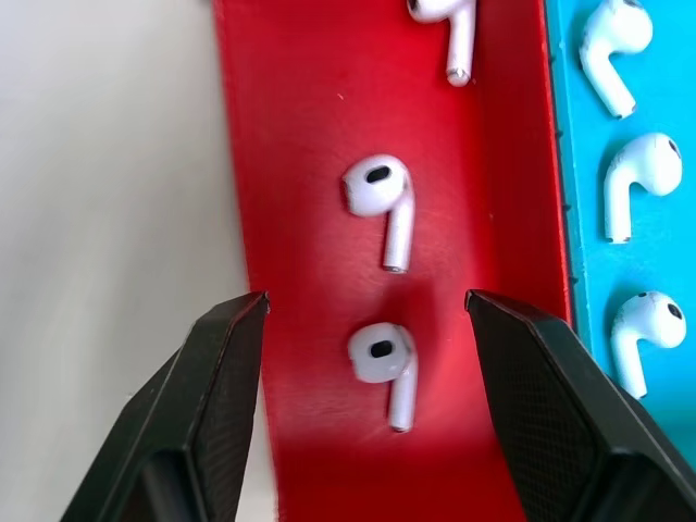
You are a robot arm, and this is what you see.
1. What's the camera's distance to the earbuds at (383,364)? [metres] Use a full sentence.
The earbuds at (383,364) sits 0.121 metres from the camera.
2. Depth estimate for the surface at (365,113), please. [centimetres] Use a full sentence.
The z-distance from the camera to the surface at (365,113) is 12.7 centimetres.
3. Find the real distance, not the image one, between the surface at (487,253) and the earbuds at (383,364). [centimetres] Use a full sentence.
As the crow flies, the surface at (487,253) to the earbuds at (383,364) is 4.6 centimetres.
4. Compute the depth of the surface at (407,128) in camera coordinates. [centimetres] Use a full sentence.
The surface at (407,128) is at a depth of 12.8 centimetres.
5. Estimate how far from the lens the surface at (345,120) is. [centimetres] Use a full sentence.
Looking through the camera, the surface at (345,120) is about 12.7 centimetres away.
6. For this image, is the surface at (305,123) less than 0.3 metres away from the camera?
yep
